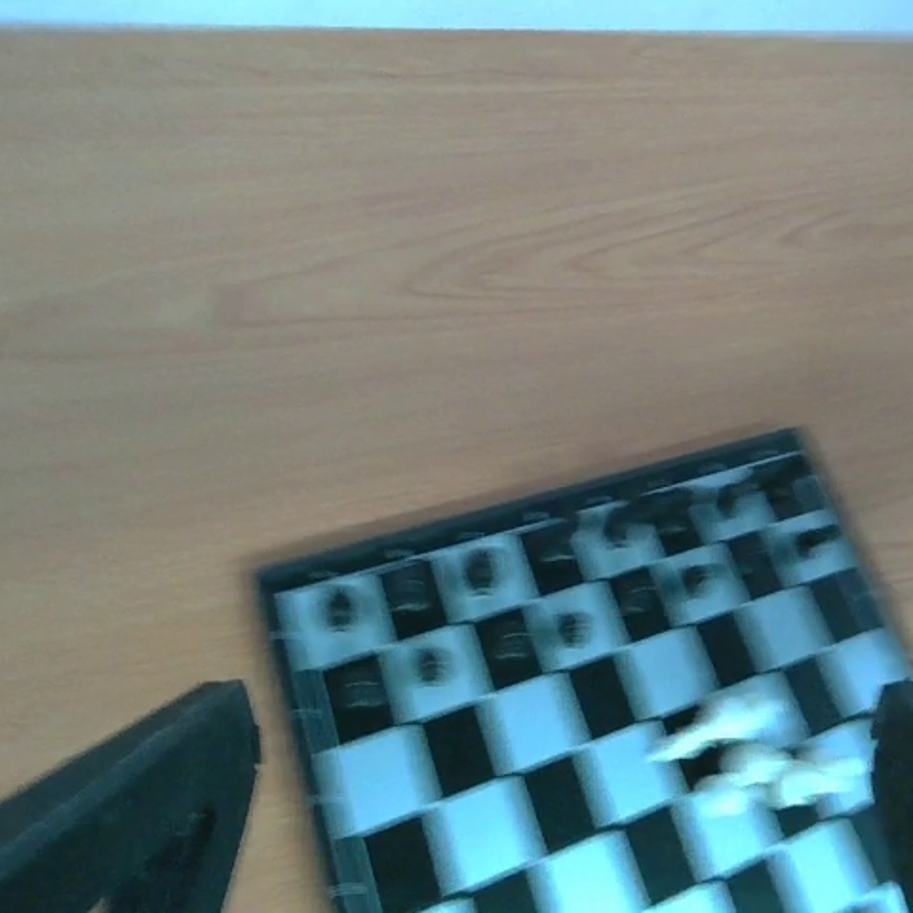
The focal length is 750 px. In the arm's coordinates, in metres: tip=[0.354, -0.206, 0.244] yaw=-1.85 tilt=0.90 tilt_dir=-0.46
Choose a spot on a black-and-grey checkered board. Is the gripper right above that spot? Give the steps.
Black-and-grey checkered board: pixel (491, 788)
Where the gripper would land: (441, 786)
Offset right in the image ~ 0.020 m
Offset up in the image ~ -0.001 m
Image right, in the arm's axes = (cos(yaw), sin(yaw)) = (cos(-1.85), sin(-1.85)) = (-0.276, -0.961)
Image up, in the arm's axes = (-sin(yaw), cos(yaw)) = (0.961, -0.276)
Move = offset right * image right + offset up * image up = 0.020 * (-0.276, -0.961) + (-0.001) * (0.961, -0.276) = (-0.006, -0.019) m
New position = tip + move = (0.354, -0.206) + (-0.006, -0.019) = (0.348, -0.225) m
Length of the move = sqrt((-0.006)**2 + (-0.019)**2) = 0.01992 m
Lined up (within 0.02 m)? 0.01992 < 0.02, so yes
